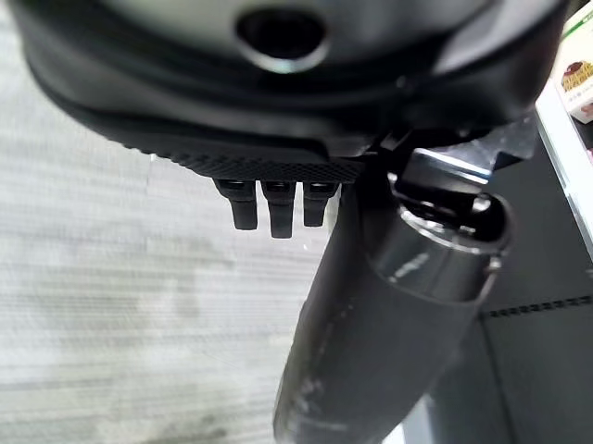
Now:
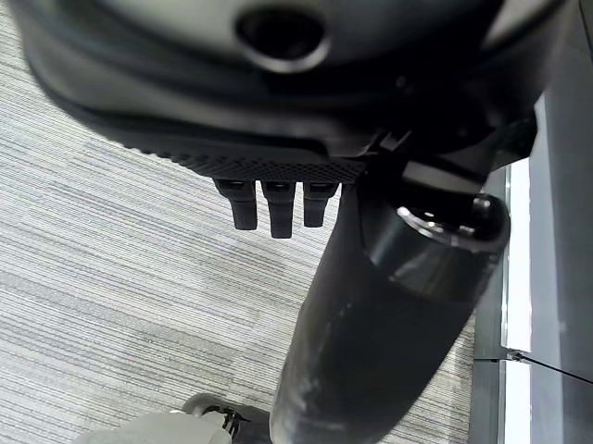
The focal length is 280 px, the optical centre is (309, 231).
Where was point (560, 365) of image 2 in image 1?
hidden
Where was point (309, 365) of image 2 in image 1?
on the gripper
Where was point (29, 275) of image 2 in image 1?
out of view
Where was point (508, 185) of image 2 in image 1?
hidden
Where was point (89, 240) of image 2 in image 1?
out of view
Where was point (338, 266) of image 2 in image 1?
on the gripper
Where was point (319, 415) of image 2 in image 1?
on the gripper
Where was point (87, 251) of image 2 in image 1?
out of view
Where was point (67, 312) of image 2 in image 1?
out of view
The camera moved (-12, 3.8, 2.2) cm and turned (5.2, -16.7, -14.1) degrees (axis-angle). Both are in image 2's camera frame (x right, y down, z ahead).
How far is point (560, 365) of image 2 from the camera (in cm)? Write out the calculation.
In image 1: hidden, so can't triangulate
Depth ~ 48.4 cm
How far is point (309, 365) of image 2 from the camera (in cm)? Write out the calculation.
In image 1: it moves with the camera, so can't triangulate
Depth ~ 8.7 cm
